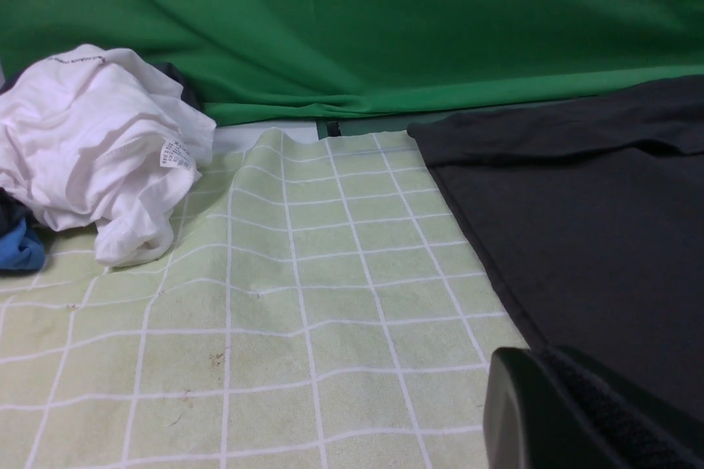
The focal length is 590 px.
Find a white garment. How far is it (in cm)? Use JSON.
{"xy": [69, 135], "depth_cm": 44.2}
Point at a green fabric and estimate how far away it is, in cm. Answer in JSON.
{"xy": [281, 57], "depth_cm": 60.8}
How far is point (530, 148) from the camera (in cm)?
51.4
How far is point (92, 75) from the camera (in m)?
0.48
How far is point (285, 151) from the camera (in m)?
0.55
